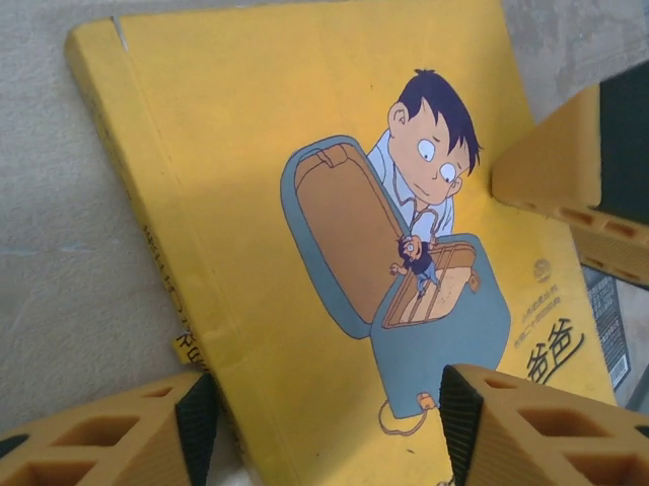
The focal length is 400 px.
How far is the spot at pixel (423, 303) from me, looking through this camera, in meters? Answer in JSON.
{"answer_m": 0.122}
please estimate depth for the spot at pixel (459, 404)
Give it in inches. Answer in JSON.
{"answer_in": 3.2}
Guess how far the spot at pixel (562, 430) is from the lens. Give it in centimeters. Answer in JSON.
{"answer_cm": 7.1}
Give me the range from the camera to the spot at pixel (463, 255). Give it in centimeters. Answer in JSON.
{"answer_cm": 13.3}
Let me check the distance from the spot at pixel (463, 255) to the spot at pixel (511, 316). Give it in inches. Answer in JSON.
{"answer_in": 1.4}
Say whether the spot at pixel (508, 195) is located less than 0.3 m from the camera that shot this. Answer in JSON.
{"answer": true}
